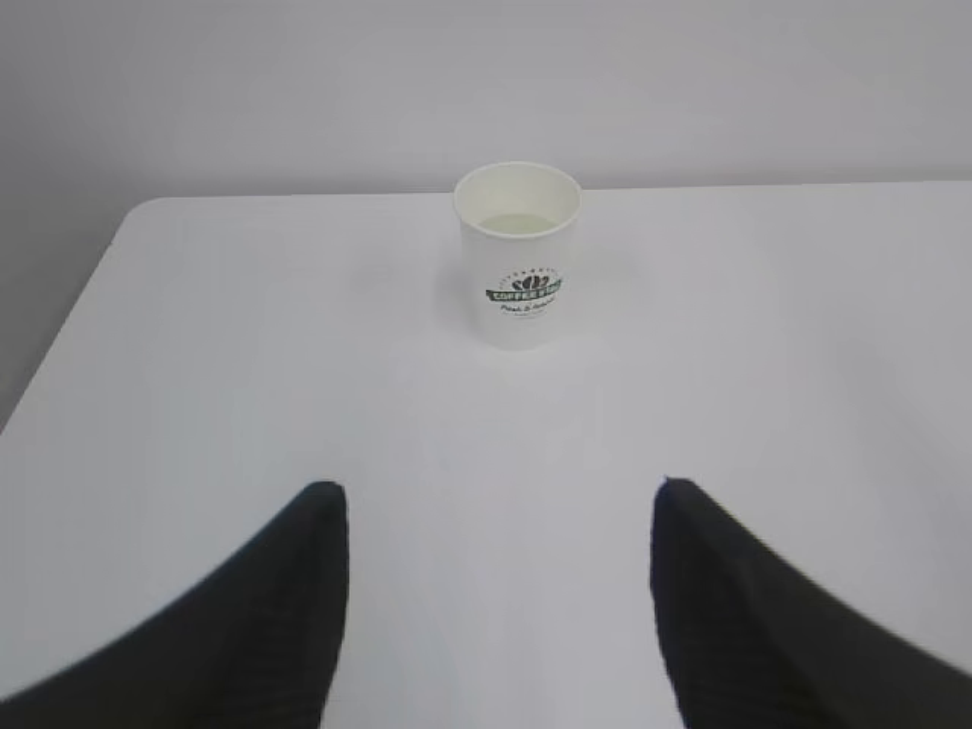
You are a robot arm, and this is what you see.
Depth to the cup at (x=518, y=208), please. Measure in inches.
Roughly 21.1 in from the viewpoint.
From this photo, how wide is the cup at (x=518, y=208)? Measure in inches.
Just about 2.8 in.
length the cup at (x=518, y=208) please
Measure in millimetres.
My estimate is 132 mm.
